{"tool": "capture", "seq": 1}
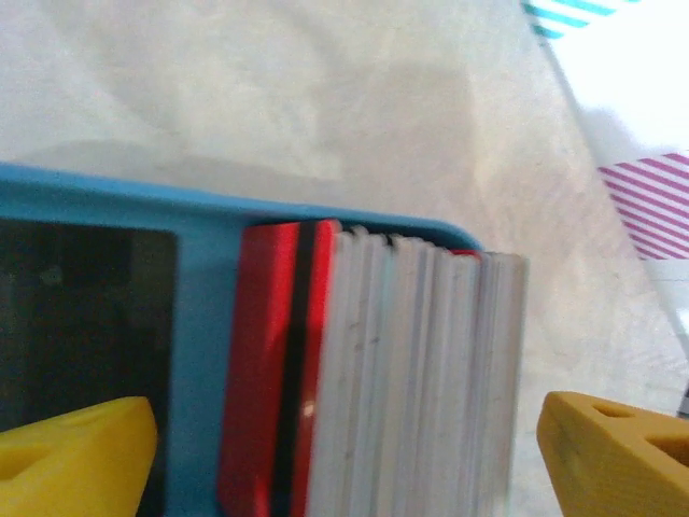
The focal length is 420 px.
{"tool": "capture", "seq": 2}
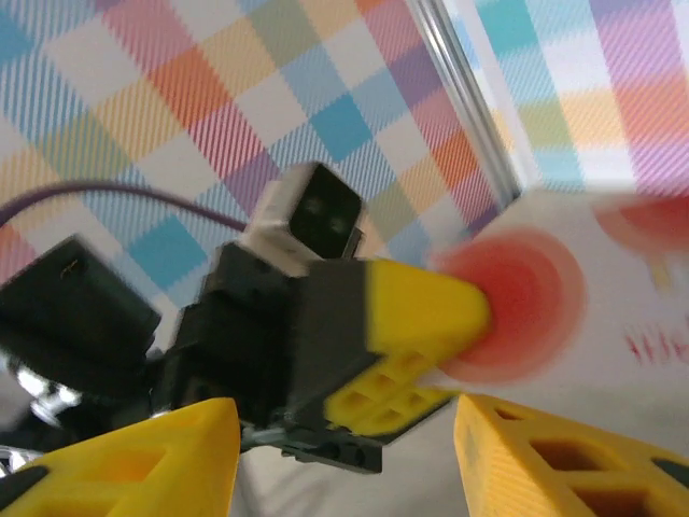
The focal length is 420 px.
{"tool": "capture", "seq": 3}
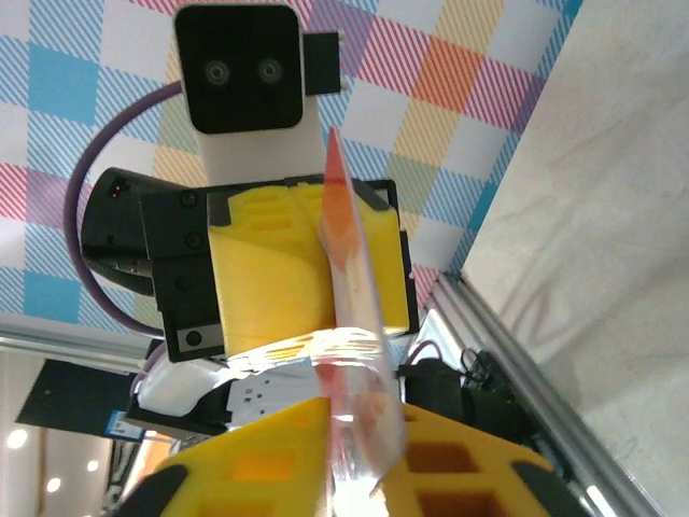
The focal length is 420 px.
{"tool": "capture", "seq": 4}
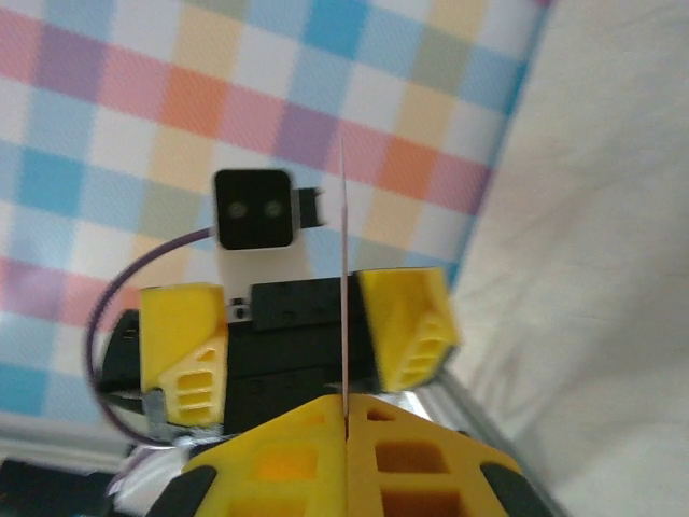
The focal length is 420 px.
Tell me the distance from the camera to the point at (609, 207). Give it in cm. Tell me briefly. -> Maybe 41.8 cm.
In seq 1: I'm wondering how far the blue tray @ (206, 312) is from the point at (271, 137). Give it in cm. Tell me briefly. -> Roughly 6.4 cm.
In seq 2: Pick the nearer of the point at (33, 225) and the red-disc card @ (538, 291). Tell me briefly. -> Looks like the red-disc card @ (538, 291).
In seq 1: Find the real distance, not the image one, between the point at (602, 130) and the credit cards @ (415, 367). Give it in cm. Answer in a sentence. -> They're about 23.5 cm apart.
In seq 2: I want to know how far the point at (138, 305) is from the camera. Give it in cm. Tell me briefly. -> About 20.2 cm from the camera.
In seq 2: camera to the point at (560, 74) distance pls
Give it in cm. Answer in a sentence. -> That's 64.0 cm.
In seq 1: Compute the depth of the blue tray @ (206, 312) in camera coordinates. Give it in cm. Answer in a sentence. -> The blue tray @ (206, 312) sits about 13.0 cm away.
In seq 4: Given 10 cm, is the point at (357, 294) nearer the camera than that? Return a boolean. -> False
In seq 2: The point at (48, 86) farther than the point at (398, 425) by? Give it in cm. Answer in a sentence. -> My estimate is 39.6 cm.
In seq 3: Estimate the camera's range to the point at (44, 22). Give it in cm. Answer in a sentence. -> The camera is 56.2 cm from the point at (44, 22).
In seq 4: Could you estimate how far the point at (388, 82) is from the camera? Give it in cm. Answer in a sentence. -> I'd say 67.4 cm.
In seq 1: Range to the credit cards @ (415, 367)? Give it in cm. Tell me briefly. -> About 10.5 cm from the camera.
